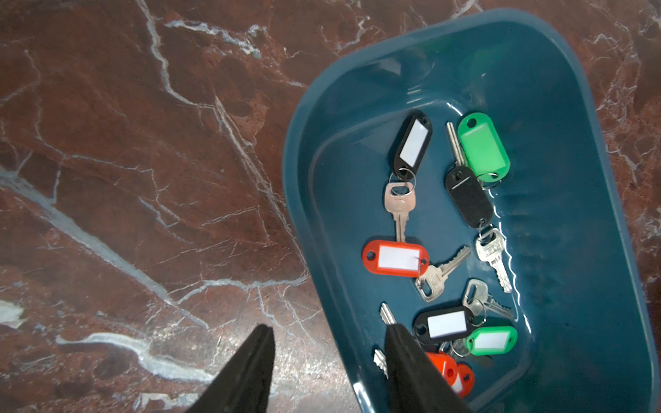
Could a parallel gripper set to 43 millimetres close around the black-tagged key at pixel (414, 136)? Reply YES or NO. YES
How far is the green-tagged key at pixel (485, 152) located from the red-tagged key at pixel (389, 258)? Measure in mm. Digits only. 101
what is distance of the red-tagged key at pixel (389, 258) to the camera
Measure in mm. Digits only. 161
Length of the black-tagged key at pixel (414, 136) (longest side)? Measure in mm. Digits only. 49
